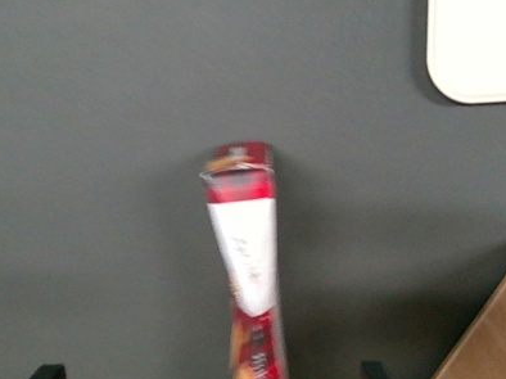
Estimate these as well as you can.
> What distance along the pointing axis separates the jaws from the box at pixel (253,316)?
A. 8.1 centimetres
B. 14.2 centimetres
B. 14.2 centimetres
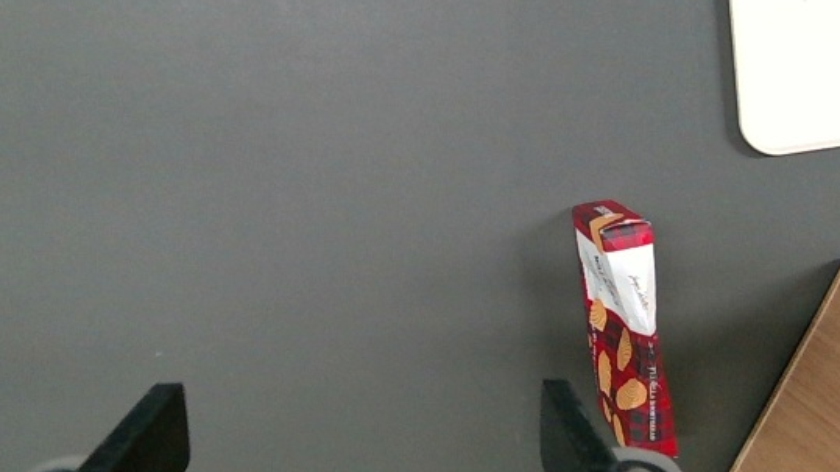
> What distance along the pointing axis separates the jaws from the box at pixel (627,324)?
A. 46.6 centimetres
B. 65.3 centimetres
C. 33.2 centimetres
C. 33.2 centimetres
